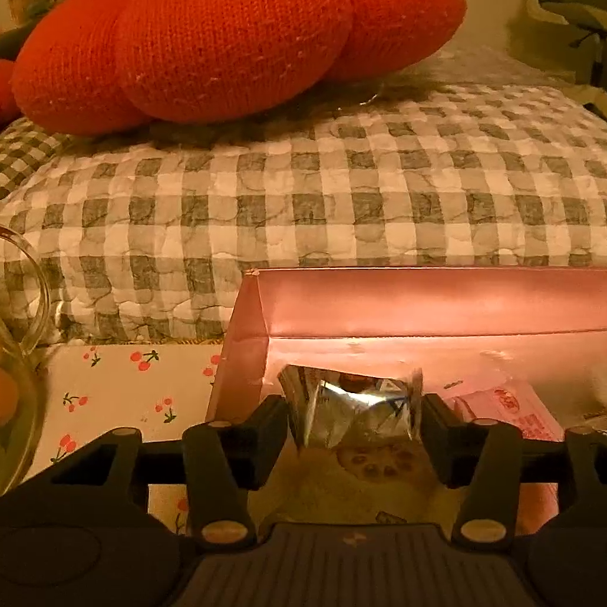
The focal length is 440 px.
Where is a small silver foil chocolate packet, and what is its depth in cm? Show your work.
Pixel: (335, 407)
Edge pixels: (347, 445), (350, 373)
Span in the image = √((350 - 347)² + (445 - 373)²) = 72 px
Real span ≈ 2.4 cm
Depth = focal length · real span / span in the image = 440 · 2.4 / 72 = 14.7 cm
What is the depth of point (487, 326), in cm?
22.4
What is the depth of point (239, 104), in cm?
22.3
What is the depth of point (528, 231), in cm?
22.8
